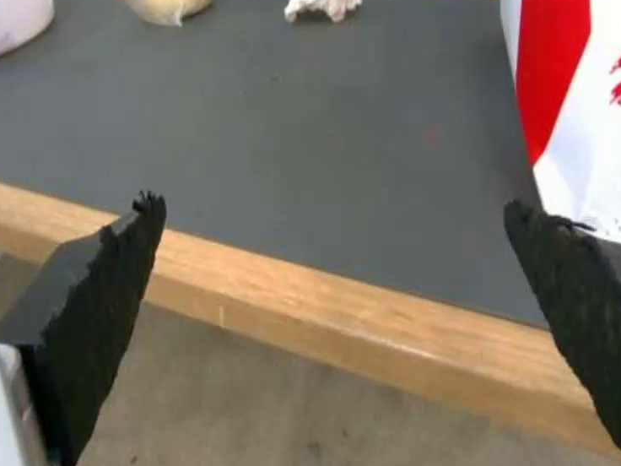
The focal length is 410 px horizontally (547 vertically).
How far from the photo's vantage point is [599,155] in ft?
0.606

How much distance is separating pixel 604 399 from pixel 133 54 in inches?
16.51

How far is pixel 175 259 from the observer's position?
0.227 m

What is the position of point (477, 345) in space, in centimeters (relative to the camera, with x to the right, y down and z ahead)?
(7.6, 3.8, 19.0)

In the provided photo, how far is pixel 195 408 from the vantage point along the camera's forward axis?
105.5 centimetres

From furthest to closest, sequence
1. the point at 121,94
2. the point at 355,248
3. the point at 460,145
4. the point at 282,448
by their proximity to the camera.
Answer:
the point at 282,448, the point at 121,94, the point at 460,145, the point at 355,248

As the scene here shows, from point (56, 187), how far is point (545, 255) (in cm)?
28.2

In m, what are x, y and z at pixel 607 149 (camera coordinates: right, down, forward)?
(0.131, -0.028, 0.182)

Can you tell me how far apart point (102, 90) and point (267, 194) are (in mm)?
194

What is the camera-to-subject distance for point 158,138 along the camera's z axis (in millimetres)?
303

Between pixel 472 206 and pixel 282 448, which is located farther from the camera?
pixel 282 448

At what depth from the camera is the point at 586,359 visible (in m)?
0.093

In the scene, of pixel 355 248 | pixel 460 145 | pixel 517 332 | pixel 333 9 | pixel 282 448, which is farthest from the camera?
pixel 282 448

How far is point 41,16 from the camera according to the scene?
42.6 cm

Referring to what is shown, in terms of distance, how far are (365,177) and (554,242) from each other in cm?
16.9

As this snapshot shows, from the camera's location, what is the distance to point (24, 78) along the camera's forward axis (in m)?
0.366

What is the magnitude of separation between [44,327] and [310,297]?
145 mm

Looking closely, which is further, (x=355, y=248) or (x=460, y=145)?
(x=460, y=145)

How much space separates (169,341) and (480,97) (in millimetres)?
1045

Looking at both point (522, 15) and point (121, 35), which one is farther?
point (121, 35)

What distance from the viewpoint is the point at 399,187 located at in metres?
0.260

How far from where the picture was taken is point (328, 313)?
0.202 meters

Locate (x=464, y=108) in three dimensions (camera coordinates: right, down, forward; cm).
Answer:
(12.1, -7.4, 32.2)
